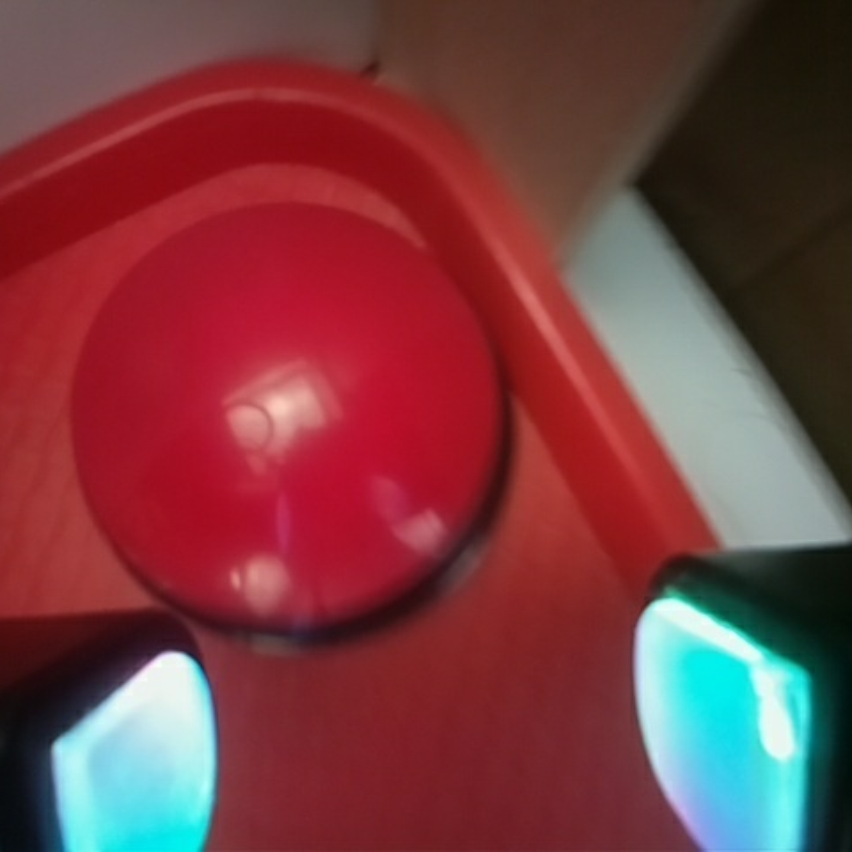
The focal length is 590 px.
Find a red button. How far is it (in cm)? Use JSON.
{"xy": [291, 403], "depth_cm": 9.2}
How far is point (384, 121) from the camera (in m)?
0.130
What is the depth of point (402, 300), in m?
0.102
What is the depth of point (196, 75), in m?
0.124
